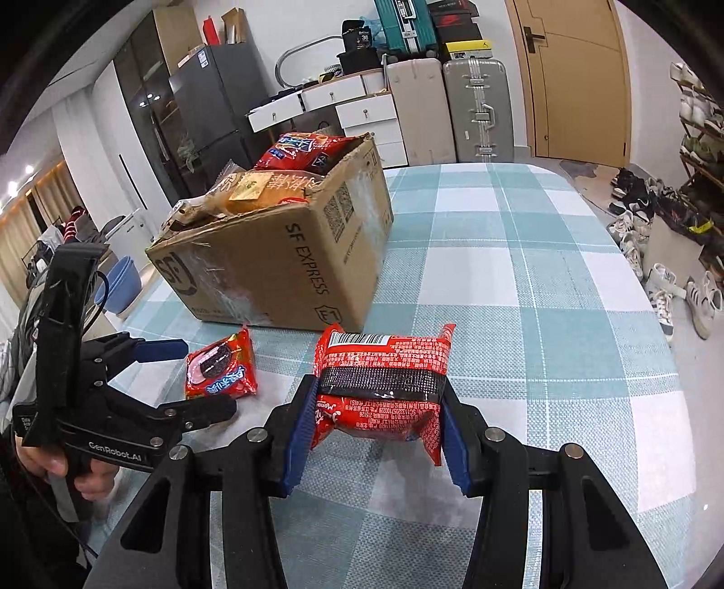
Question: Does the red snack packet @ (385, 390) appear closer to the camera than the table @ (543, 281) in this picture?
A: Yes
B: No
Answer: A

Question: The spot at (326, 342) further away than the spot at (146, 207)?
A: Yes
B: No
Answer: B

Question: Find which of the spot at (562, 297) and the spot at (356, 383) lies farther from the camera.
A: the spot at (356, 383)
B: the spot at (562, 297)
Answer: B

